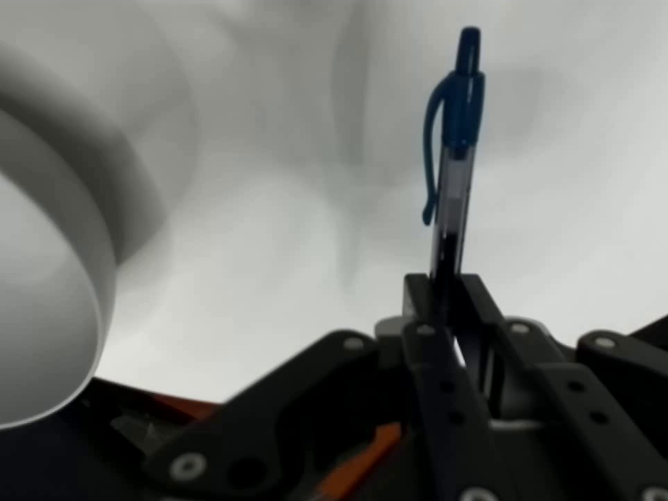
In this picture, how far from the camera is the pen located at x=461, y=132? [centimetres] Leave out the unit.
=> 13.7
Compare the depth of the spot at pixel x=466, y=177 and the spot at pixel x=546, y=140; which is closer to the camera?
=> spot at pixel x=466, y=177
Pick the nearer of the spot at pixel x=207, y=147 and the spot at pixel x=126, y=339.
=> spot at pixel x=207, y=147
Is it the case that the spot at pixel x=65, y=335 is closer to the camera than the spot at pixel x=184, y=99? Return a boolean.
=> False
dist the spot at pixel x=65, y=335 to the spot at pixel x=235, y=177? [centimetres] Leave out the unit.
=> 11.9
